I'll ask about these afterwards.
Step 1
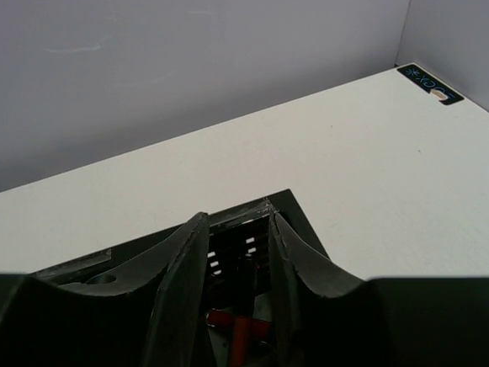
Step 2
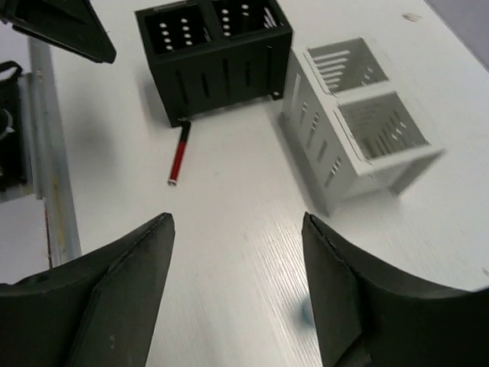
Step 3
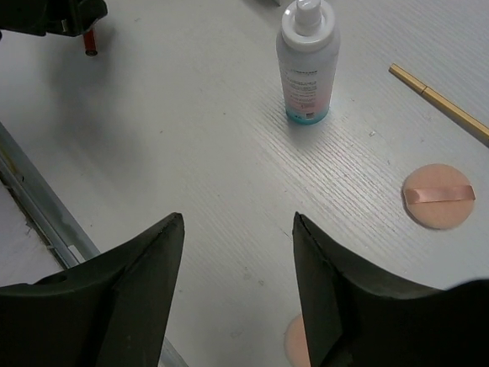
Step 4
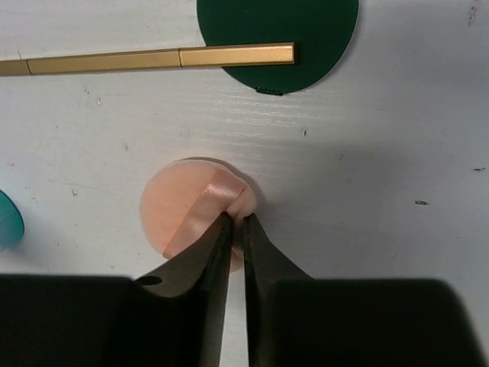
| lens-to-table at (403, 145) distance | 116 millimetres. |
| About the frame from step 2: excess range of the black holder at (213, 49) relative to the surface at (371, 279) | 331 millimetres. |
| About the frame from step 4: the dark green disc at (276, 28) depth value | 108 millimetres. |
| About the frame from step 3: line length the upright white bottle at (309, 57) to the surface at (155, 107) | 208 millimetres. |
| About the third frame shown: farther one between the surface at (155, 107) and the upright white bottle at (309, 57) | The surface at (155, 107). |
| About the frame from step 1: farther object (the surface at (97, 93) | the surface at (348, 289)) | The surface at (97, 93). |
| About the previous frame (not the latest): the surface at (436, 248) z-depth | 294 millimetres. |
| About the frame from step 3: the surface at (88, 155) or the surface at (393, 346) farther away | The surface at (88, 155). |
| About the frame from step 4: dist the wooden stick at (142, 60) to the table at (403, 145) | 101 millimetres. |
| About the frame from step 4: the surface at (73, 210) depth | 182 millimetres. |
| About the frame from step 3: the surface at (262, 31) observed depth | 360 millimetres. |
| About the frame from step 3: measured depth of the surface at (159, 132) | 363 millimetres. |
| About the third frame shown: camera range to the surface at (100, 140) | 374 millimetres. |
